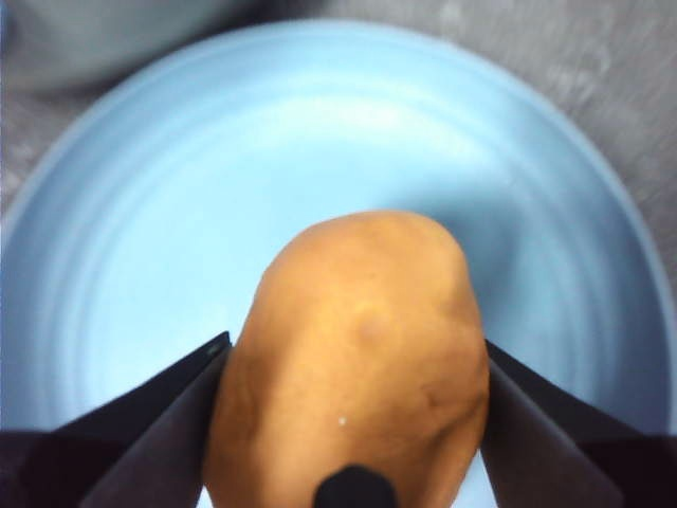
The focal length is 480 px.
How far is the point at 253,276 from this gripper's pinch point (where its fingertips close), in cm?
4.3

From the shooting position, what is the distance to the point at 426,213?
15.5cm

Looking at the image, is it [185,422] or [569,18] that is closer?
[185,422]

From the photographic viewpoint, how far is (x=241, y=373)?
9.3cm

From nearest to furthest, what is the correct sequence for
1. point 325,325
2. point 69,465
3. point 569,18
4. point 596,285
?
point 69,465
point 325,325
point 596,285
point 569,18

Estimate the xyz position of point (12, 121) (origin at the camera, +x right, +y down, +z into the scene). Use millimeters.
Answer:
(-128, -50, 182)

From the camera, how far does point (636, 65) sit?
0.538 feet

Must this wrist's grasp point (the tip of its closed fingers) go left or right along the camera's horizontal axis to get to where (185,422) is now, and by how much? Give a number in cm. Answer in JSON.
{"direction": "left", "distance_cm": 3.3}

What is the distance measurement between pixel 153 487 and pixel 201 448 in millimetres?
20

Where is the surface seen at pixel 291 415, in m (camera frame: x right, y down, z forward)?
(-0.009, 0.027, 0.079)

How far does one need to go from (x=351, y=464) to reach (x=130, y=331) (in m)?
0.111

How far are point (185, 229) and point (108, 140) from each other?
0.122 ft

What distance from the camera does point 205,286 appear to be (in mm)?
159

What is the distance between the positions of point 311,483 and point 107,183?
0.129 m

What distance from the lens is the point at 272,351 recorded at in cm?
8.7

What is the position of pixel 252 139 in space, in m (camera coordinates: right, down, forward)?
(-0.032, -0.039, 0.163)

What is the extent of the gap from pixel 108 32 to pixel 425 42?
9.3 cm

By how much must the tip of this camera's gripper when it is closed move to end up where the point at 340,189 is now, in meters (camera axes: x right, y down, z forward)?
(-0.002, -0.047, 0.025)

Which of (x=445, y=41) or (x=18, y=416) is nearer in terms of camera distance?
(x=18, y=416)

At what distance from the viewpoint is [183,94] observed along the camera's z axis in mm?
157

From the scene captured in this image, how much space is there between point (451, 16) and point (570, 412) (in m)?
0.142

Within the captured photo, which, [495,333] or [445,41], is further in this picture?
[445,41]

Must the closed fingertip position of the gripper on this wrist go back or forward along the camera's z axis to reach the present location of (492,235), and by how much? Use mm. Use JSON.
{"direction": "forward", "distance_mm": 18}

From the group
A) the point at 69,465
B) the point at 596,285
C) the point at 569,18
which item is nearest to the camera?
the point at 69,465

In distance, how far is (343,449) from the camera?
7.5cm

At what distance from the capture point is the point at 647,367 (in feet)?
0.461

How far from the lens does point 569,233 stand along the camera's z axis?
0.479 feet
